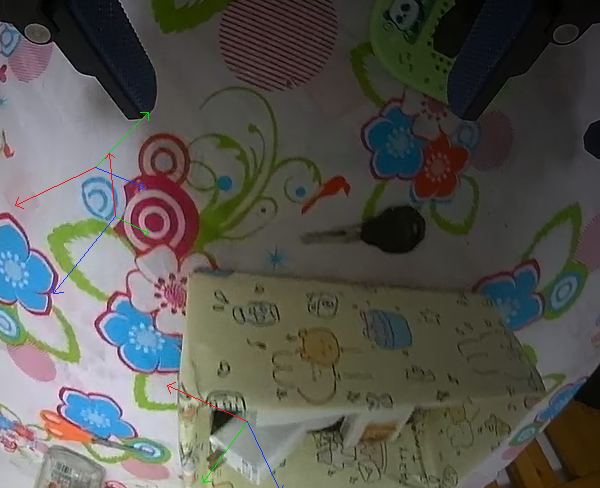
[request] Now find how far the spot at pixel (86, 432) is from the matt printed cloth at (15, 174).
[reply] 28.3 centimeters
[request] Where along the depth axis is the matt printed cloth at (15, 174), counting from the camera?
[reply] 19.4 centimeters
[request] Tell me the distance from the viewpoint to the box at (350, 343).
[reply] 18.9 centimeters
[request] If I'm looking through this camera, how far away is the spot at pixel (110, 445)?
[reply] 34.2 centimeters
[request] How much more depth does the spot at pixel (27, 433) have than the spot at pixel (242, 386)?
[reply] 18.3 centimeters
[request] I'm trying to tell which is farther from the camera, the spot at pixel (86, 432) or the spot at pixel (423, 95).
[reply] The spot at pixel (86, 432)
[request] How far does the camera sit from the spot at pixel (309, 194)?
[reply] 21.8 centimeters
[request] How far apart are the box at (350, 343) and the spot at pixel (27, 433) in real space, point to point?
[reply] 42.2 centimeters
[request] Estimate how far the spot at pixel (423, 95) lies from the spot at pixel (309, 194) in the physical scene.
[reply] 8.5 centimeters
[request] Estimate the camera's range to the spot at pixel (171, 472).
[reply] 37.3 centimeters
